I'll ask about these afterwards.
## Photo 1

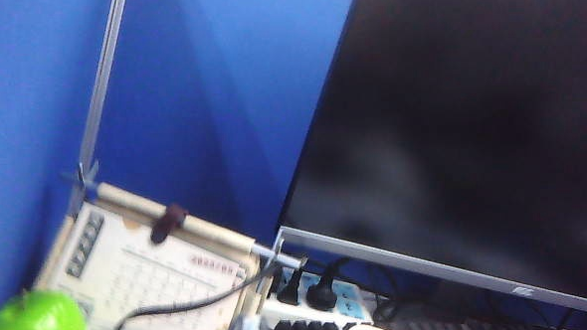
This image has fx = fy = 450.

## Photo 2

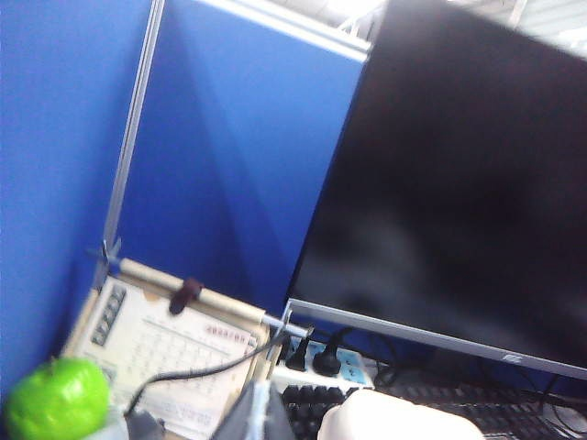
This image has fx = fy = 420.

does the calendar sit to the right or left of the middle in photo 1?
left

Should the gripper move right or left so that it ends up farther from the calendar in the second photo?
right

